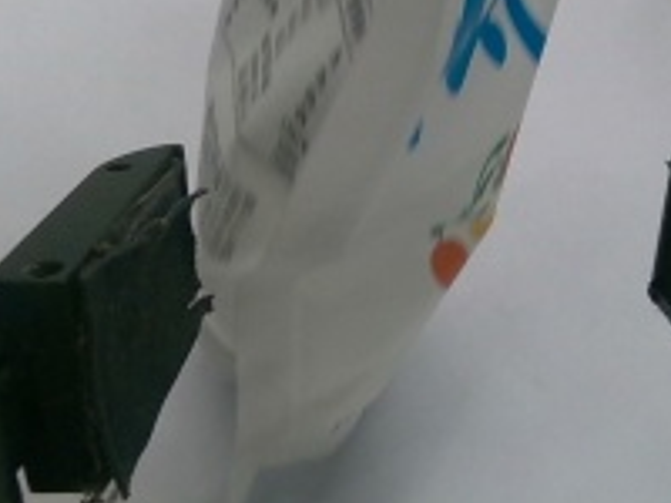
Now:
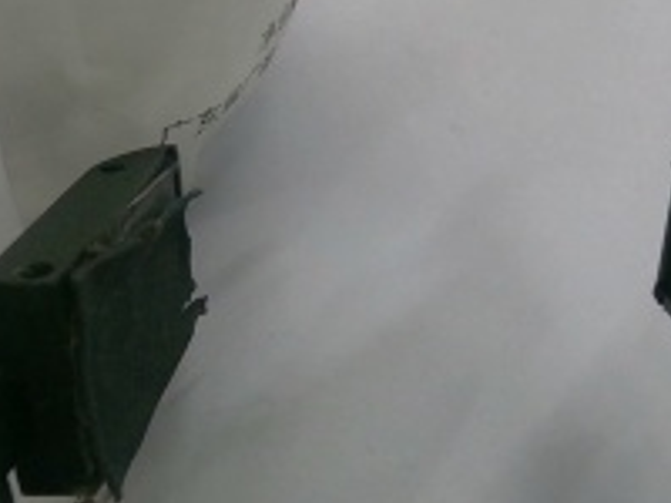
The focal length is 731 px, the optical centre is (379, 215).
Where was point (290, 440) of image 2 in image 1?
out of view
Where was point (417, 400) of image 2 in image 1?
out of view
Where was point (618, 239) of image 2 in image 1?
out of view
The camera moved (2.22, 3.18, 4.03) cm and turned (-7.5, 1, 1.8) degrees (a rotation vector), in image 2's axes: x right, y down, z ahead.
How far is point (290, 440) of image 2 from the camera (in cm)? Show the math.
In image 1: out of view, so can't triangulate
Depth: about 10.7 cm
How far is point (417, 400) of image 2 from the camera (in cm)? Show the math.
In image 1: out of view, so can't triangulate
Depth: about 11.5 cm
